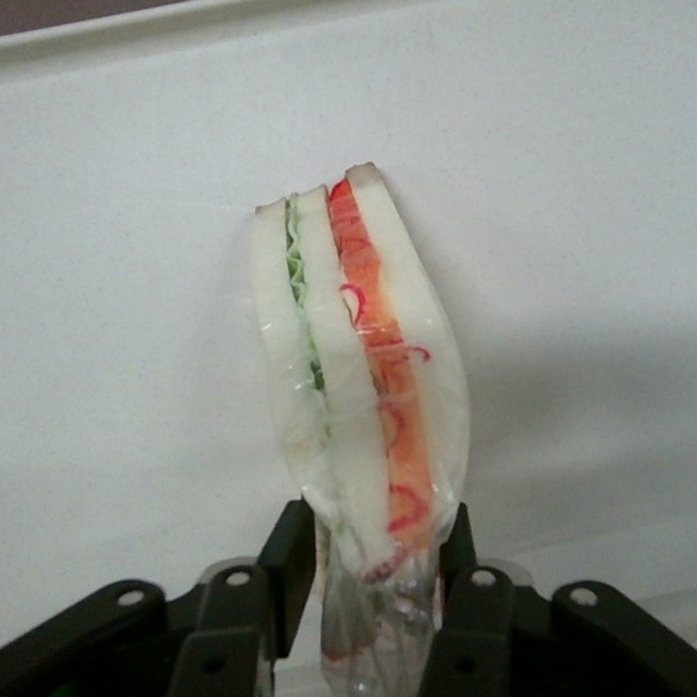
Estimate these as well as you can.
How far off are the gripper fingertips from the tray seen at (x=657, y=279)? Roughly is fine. 137 mm
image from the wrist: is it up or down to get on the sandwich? Up
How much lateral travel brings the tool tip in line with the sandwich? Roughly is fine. Left 4 mm
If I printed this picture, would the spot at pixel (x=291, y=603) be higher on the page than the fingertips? No
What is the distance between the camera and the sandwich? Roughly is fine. 146 mm
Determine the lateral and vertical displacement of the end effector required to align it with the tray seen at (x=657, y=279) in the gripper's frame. Right 101 mm / up 68 mm
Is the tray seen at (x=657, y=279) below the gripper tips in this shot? No
